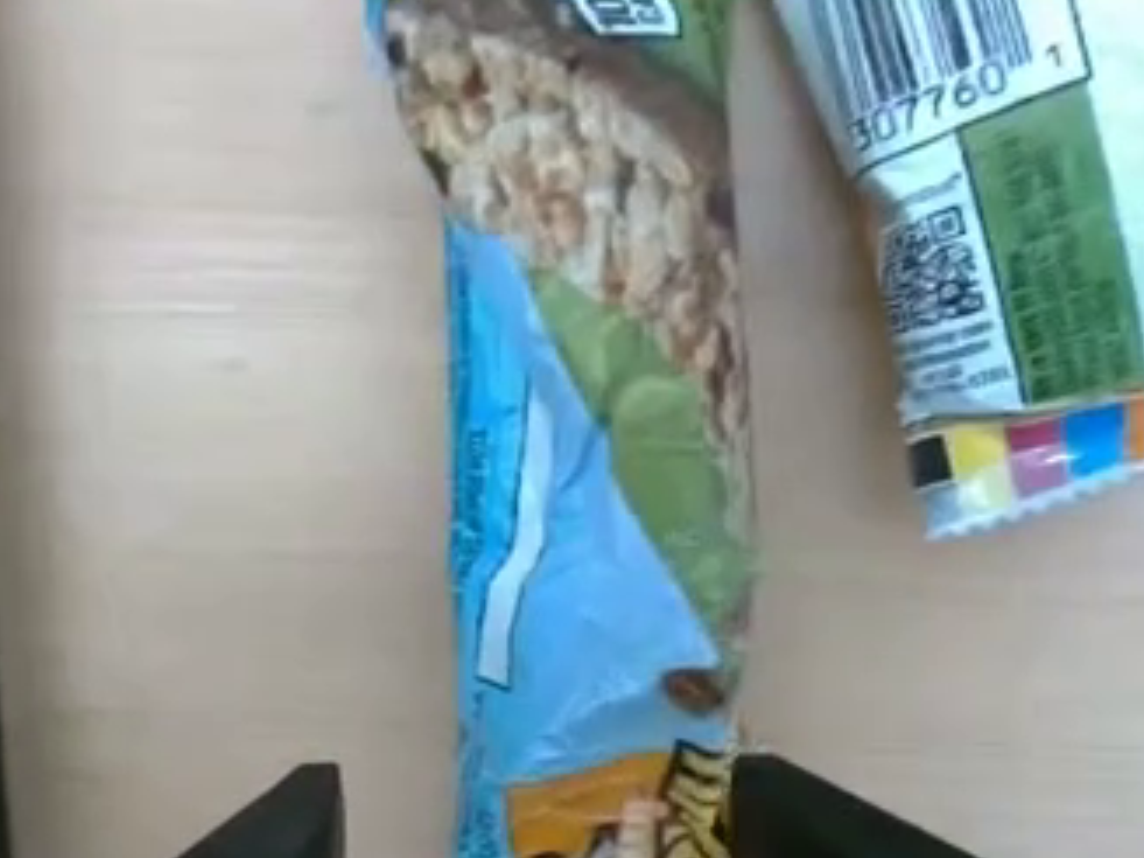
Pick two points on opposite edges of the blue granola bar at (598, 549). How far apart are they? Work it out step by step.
Actual size ≈ 2.8 cm
Edge pixels: (451, 554), (751, 544)
Size in pixels = sqrt((751 - 451)^2 + (554 - 544)^2) = 300 px
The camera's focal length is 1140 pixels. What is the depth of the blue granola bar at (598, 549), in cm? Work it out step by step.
Depth = focal length * actual size / size in pixels = 1140 * 2.8 / 300 = 10.6 cm
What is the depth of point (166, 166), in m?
0.126
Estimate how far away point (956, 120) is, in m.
0.106
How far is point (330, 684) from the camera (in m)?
0.139
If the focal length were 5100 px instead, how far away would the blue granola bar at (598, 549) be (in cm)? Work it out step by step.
Depth = focal length * actual size / size in pixels = 5100 * 2.8 / 300 = 47.6 cm
